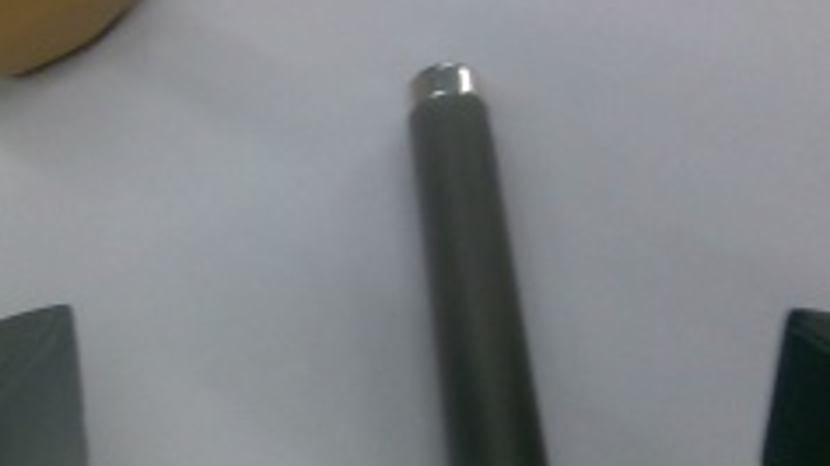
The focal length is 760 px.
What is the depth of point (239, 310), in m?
0.17
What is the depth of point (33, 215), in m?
0.19
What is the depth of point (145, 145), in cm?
19.4
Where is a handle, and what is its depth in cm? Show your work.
Position in the image: (495, 443)
Opposite edges: (436, 317), (515, 304)
Size in the image = √((515 − 436)² + (317 − 304)²) = 80 px
True size ≈ 1.7 cm
Depth = focal length × true size ÷ size in the image = 760 × 1.7 ÷ 80 = 16.1 cm
